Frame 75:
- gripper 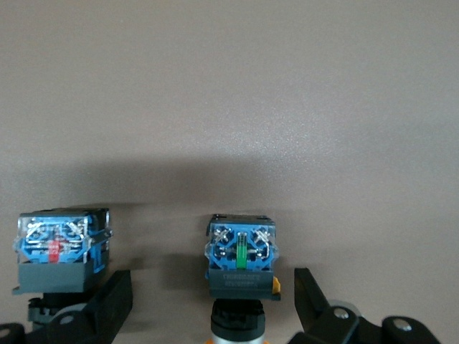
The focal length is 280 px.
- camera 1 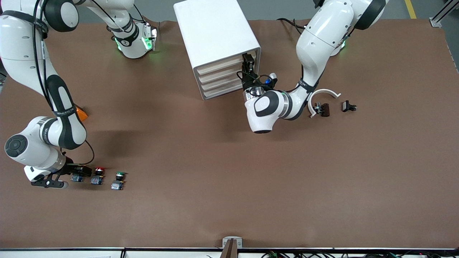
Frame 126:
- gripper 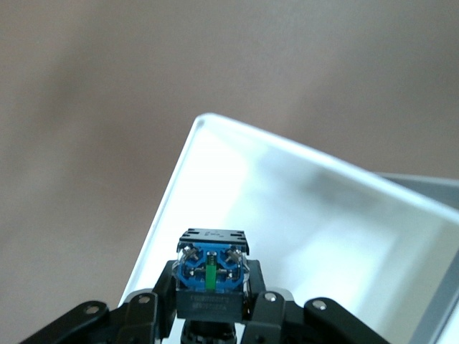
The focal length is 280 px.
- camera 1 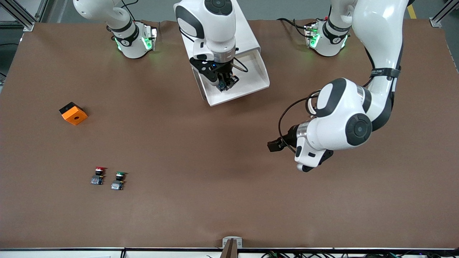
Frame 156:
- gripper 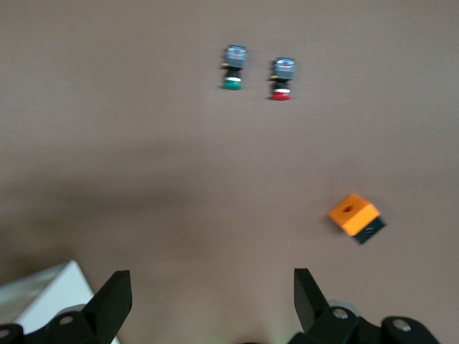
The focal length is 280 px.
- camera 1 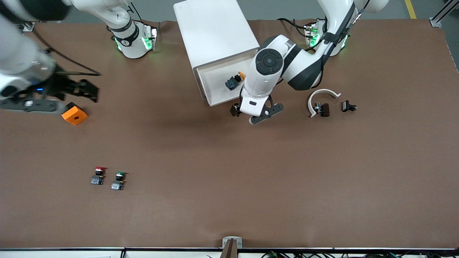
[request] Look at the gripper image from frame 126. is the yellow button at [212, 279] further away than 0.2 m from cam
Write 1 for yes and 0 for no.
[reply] 0
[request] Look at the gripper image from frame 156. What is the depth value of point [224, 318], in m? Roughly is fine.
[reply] ~0.69 m
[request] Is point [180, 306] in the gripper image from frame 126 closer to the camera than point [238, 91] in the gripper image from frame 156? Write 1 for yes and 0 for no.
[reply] 1
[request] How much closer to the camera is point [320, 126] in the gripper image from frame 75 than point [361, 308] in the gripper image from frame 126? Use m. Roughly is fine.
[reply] 0.08 m
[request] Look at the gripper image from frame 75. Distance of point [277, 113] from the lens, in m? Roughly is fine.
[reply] ~0.17 m
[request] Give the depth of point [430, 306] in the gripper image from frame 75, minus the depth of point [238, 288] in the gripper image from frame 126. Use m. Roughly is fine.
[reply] 0.05 m
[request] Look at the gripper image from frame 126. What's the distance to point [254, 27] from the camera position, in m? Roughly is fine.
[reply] ~0.40 m
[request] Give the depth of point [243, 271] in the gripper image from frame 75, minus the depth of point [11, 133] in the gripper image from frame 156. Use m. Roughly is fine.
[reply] -0.42 m
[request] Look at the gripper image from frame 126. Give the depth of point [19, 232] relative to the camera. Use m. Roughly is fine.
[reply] ~0.43 m
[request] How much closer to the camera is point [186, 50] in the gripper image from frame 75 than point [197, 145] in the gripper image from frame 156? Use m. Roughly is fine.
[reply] 0.42 m
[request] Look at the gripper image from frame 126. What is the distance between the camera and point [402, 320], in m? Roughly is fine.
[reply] ~0.24 m
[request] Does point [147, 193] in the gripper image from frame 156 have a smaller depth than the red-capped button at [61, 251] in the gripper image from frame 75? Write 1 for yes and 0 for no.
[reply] 0
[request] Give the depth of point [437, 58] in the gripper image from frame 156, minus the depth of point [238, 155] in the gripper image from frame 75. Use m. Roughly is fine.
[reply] 0.42 m
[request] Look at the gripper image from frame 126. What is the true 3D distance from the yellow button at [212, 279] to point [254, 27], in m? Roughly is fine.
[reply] ~0.37 m
